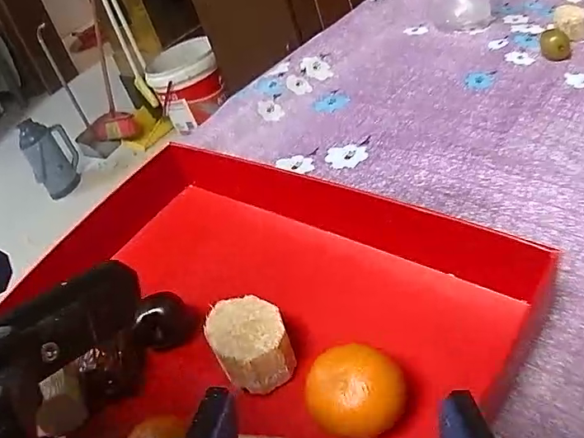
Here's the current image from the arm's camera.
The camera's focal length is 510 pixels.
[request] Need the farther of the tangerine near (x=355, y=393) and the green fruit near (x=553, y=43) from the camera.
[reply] green fruit
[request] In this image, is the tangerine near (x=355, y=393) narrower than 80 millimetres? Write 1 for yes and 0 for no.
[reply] 1
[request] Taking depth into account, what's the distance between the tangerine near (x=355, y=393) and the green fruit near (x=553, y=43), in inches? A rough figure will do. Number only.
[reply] 11
